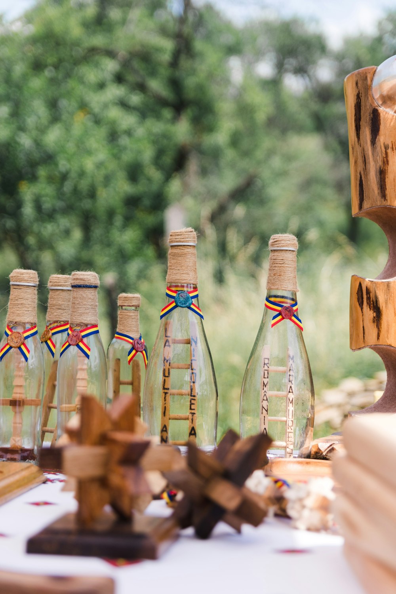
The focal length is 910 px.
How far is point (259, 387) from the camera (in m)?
1.233
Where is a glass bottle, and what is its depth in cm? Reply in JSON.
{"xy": [279, 363], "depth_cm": 123.8}
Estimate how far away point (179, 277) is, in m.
1.228
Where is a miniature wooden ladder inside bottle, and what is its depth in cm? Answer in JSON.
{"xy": [179, 393], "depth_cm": 121.7}
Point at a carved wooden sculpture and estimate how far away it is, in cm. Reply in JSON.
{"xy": [105, 484], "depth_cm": 89.3}
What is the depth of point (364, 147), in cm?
126.0
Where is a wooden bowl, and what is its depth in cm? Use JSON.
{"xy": [298, 469], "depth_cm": 113.3}
